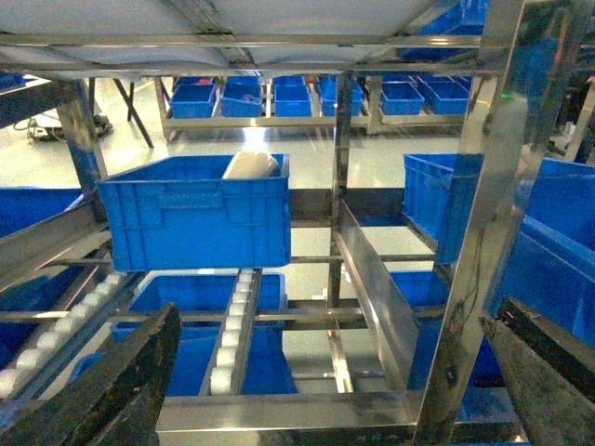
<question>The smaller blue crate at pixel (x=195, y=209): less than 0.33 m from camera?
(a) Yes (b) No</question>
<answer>b</answer>
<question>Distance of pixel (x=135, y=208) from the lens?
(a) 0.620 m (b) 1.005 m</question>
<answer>a</answer>
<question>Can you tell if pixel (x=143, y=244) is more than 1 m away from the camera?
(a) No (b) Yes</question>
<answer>a</answer>
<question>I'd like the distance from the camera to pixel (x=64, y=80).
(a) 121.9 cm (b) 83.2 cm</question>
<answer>b</answer>
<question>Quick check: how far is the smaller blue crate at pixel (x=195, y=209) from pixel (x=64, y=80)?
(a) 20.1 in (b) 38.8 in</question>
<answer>a</answer>
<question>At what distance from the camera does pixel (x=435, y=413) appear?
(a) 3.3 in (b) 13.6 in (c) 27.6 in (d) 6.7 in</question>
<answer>b</answer>
